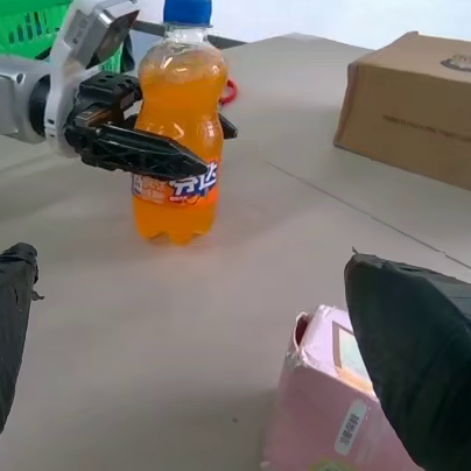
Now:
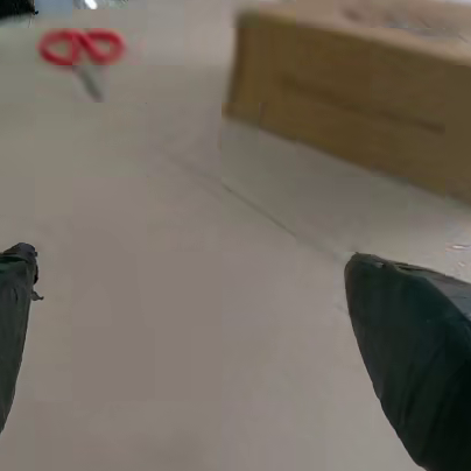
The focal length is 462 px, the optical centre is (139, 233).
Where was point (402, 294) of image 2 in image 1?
on the gripper
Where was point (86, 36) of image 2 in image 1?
hidden
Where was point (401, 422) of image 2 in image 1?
on the gripper
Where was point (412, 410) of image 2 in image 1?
on the gripper
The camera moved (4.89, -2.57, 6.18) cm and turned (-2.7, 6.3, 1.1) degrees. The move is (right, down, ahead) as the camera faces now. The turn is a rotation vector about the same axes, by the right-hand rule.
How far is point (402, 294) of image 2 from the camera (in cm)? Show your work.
Same point in image 1: it moves with the camera, so can't triangulate
Estimated depth ≈ 7.8 cm
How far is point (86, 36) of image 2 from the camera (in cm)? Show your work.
Same point in image 1: hidden, so can't triangulate
Estimated depth ≈ 54.5 cm
